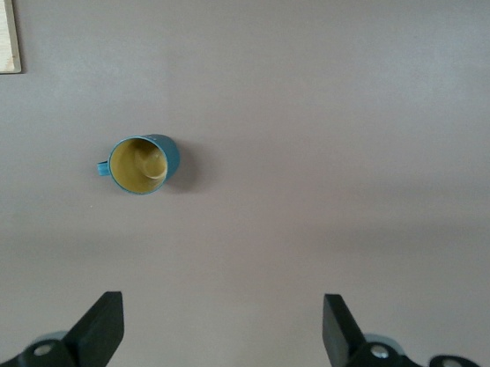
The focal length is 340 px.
hmm, the cup at (144, 162)... left of my hand or right?
=> left
Where does the handle at (102, 166) sit, left or right, with respect to the gripper?
=> left
How far must the jaws travel forward to reach the level of the cup at (144, 162), in millimeters?
=> 402
